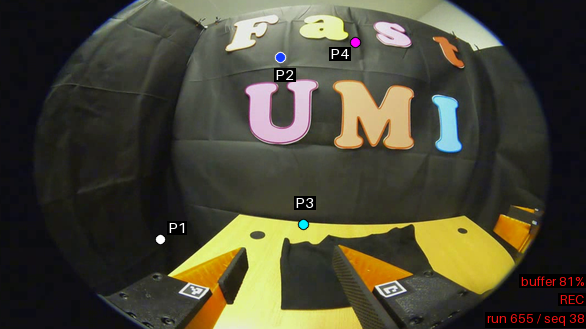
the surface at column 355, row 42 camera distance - 22.7 in
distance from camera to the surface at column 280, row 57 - 25.5 in
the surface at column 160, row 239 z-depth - 21.5 in
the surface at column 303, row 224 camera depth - 24.1 in
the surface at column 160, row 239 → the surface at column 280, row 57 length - 42.9 in
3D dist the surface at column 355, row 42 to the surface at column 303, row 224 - 36.8 in
